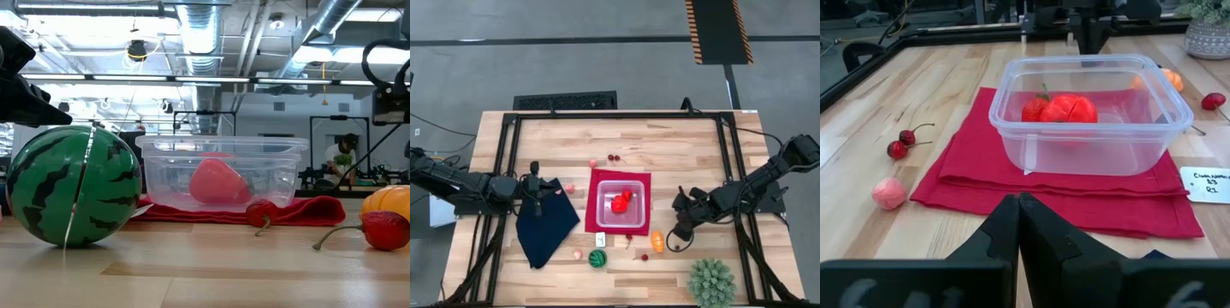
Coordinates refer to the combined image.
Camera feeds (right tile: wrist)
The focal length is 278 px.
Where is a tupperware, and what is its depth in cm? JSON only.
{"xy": [1089, 150], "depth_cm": 25.4}
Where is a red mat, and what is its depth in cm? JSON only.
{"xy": [970, 175], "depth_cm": 29.2}
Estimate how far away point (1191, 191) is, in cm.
25.3
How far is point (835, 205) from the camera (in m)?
0.287
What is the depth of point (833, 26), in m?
4.867
